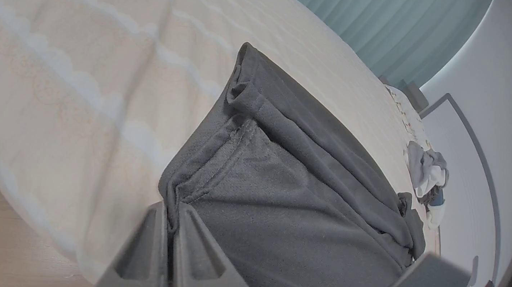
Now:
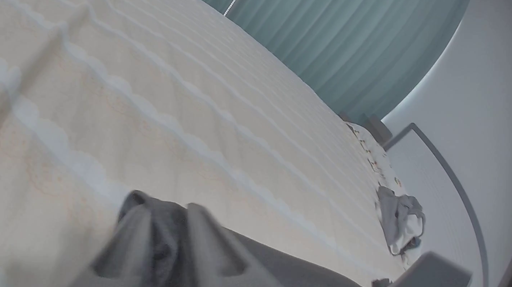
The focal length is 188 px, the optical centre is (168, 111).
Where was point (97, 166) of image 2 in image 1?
[220, 40]
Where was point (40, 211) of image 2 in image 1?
[202, 50]
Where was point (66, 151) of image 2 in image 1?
[204, 32]
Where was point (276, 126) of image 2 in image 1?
[312, 55]
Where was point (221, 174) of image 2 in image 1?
[278, 61]
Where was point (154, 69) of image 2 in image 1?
[229, 6]
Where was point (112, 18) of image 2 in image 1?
out of view
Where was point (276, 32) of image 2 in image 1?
out of view
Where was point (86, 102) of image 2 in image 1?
[203, 15]
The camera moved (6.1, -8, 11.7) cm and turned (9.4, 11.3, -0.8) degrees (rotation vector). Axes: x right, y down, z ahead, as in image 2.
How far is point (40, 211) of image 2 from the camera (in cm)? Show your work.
Same point in image 1: (202, 50)
Lens distortion: too large to triangulate
Estimated depth ≈ 7.5 cm
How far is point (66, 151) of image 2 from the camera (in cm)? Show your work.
Same point in image 1: (204, 32)
Lens distortion: too large to triangulate
Estimated depth ≈ 10.2 cm
